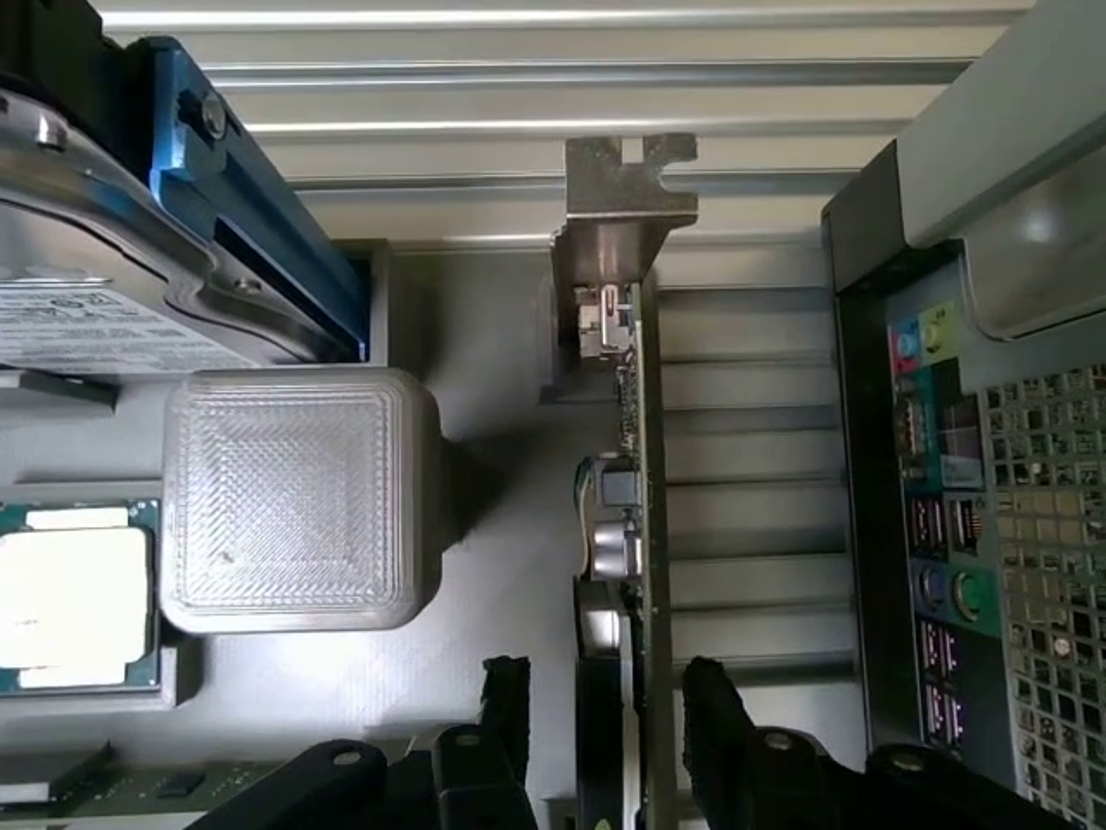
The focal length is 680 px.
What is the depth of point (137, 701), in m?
0.191
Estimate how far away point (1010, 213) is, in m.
0.154
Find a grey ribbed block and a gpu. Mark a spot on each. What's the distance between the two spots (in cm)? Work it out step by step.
Grey ribbed block: at (303, 495), depth ≈ 7.1 cm
Gpu: at (626, 519), depth ≈ 14.1 cm
Offset across the image ≈ 4.3 cm
Depth offset = 14.1 - 7.1 = 7.0 cm
Total distance = √(offset across the image² + depth offset²) = √(4.3² + 7.0²) = 8.2 cm
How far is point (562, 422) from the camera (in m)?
0.215
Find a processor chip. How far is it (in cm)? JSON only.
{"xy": [69, 597], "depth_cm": 19.0}
